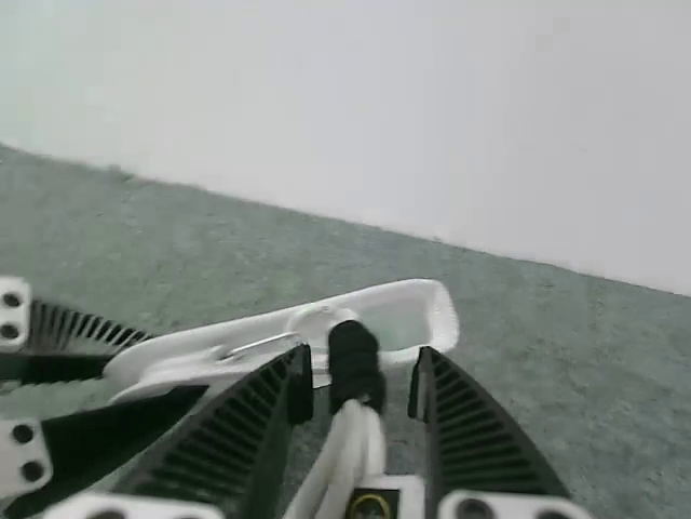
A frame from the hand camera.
The camera sees the spot at x=107, y=250 at a depth of 478mm.
The scene depth at the spot at x=270, y=384 is 117mm.
For the spot at x=179, y=118 versus the spot at x=454, y=39, the deeper object is the spot at x=179, y=118.
The spot at x=514, y=403 has a depth from the camera of 347mm.
